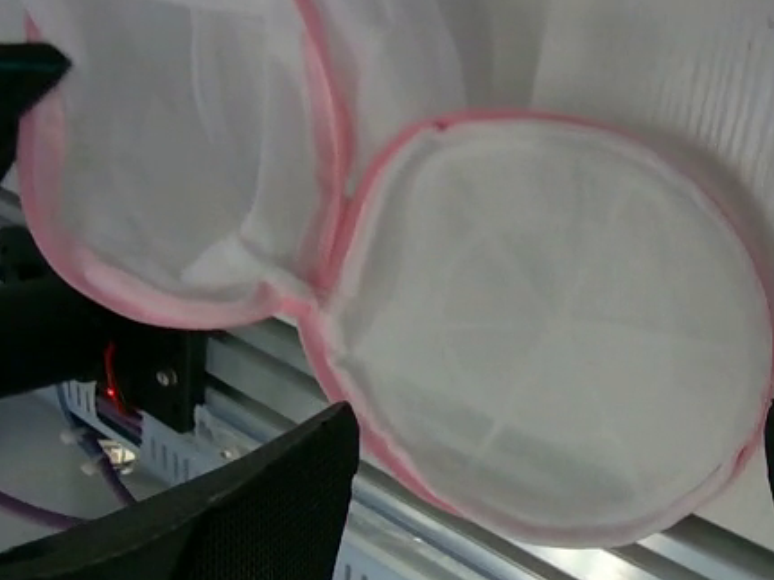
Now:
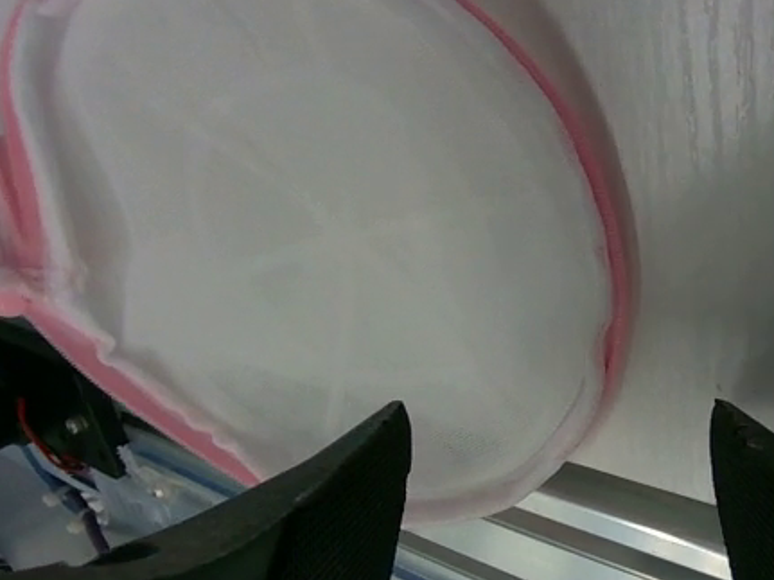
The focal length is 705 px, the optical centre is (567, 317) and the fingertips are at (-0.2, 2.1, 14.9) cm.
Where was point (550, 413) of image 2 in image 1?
[681, 484]
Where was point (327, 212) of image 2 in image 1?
[548, 308]
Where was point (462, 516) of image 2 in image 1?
[582, 543]
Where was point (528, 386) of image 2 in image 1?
[672, 458]
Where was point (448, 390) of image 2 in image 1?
[595, 451]
